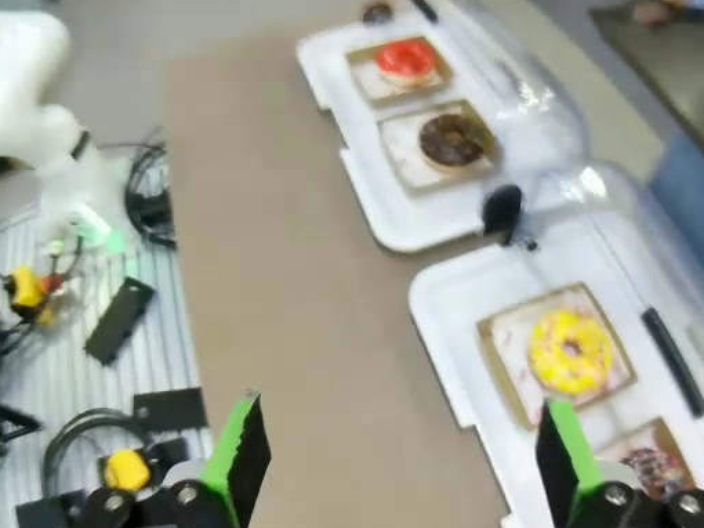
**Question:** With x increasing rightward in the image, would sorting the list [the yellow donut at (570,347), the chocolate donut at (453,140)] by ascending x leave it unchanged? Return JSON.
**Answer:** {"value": "no"}

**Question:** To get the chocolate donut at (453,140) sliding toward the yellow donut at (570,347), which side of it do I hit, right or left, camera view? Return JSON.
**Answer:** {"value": "left"}

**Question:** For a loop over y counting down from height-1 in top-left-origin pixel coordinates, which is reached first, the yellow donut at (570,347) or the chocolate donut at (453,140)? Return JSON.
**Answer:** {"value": "the yellow donut"}

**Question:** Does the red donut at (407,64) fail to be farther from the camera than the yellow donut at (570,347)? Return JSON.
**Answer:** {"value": "no"}

